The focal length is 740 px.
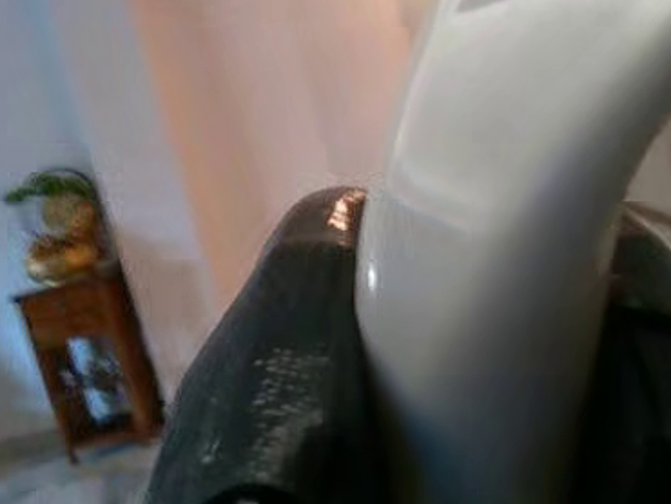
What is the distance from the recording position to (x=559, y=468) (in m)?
0.063

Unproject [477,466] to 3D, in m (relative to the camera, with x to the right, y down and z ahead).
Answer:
(0.012, 0.018, 0.061)

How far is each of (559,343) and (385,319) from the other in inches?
0.55

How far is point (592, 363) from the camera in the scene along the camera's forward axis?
0.201 feet

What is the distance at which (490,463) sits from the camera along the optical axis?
0.201 ft

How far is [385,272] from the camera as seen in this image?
60 mm

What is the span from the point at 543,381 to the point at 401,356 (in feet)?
0.038

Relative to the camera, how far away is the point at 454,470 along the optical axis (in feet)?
0.203

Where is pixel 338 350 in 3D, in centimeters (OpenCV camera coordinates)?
(0.0, 0.8, 5.9)

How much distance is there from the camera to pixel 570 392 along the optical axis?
0.197 feet

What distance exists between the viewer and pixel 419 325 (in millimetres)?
58

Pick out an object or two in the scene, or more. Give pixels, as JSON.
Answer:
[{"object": "broom handle", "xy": [535, 158]}]

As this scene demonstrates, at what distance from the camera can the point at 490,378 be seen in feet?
0.190
